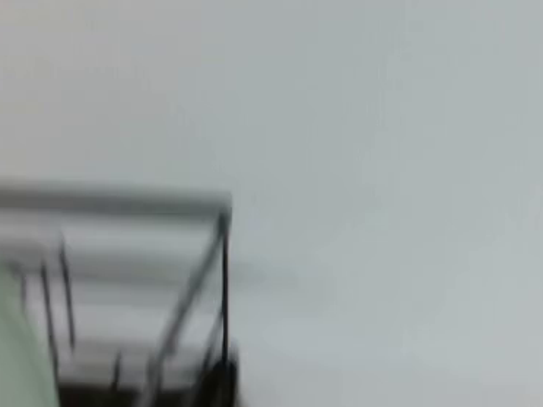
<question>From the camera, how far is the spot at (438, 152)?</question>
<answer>0.531 m</answer>
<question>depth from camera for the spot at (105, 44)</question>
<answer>0.530 m</answer>
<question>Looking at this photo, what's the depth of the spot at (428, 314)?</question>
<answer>0.574 m</answer>
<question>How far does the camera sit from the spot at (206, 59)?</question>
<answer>0.526 m</answer>
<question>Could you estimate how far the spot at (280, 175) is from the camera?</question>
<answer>0.549 m</answer>
